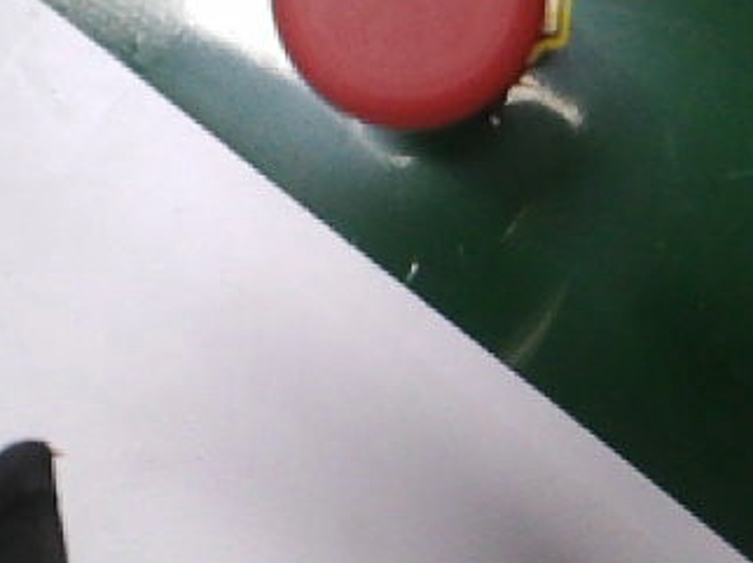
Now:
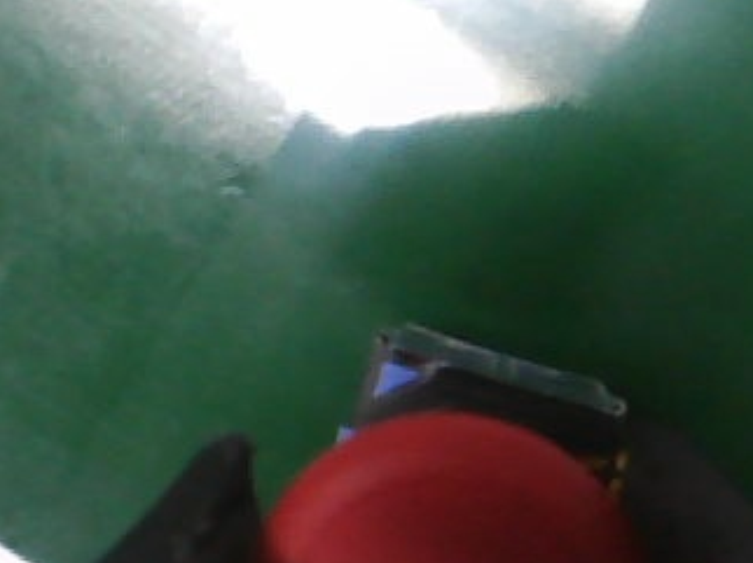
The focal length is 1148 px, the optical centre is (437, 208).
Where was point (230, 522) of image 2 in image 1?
on the gripper
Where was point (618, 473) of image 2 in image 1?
on the gripper
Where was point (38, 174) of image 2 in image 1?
out of view
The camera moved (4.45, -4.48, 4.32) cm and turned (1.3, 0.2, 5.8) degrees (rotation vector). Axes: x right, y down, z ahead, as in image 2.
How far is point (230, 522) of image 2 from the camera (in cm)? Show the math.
Match in image 1: it moves with the camera, so can't triangulate
Estimated depth ~ 9.7 cm
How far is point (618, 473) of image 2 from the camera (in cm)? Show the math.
Match in image 1: it moves with the camera, so can't triangulate
Estimated depth ~ 11.7 cm
